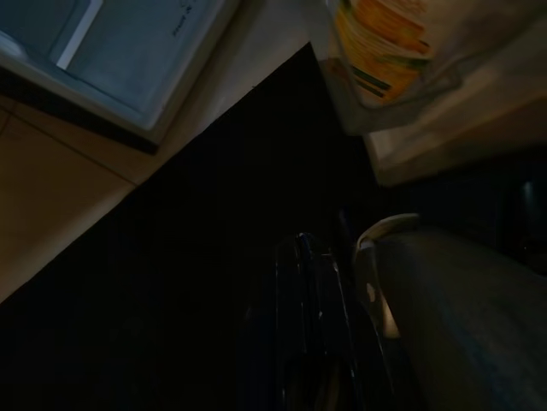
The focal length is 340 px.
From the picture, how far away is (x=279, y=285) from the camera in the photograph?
80 mm

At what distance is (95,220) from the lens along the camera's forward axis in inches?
27.47

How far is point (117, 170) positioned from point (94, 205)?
0.09m

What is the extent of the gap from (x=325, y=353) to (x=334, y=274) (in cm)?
1.8

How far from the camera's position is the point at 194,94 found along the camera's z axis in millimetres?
659

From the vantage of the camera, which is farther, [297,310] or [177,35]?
[177,35]

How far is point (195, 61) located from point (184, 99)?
0.08 meters

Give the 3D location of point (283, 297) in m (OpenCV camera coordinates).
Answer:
(0.002, 0.020, 0.077)

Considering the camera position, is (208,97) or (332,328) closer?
(332,328)

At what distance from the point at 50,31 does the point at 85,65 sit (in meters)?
0.05

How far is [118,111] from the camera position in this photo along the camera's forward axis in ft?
1.65

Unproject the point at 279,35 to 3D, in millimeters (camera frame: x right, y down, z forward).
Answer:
(11, -316, 636)

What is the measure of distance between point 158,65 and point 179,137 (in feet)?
0.47

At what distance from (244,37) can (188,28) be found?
0.12 meters

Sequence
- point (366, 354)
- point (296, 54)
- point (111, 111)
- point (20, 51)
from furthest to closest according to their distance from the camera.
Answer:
1. point (296, 54)
2. point (111, 111)
3. point (20, 51)
4. point (366, 354)

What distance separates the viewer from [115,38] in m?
0.45

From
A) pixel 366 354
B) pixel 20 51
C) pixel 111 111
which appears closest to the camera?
pixel 366 354

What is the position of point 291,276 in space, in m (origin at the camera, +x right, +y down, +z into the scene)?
(0.004, 0.017, 0.082)

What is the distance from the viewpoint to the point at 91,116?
445 millimetres

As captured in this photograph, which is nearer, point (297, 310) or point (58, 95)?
point (297, 310)

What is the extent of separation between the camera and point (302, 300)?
75 millimetres

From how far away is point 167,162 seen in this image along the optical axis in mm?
670

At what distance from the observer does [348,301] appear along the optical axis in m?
0.07
